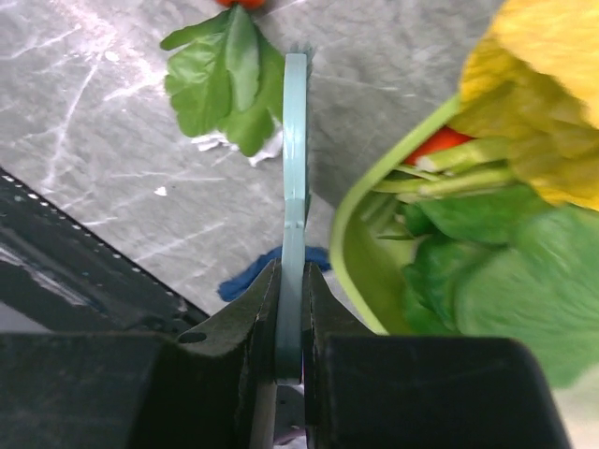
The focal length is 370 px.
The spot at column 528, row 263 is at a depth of 0.152 metres.
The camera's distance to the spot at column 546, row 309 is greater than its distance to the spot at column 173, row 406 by 0.124 metres.
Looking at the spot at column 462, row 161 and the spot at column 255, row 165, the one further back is the spot at column 255, row 165.
